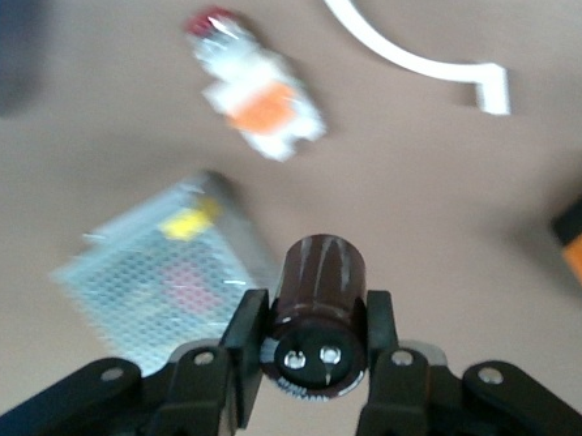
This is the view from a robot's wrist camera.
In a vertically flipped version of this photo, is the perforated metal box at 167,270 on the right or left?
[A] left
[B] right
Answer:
[A]
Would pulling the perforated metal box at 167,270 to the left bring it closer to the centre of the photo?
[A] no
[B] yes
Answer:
[A]
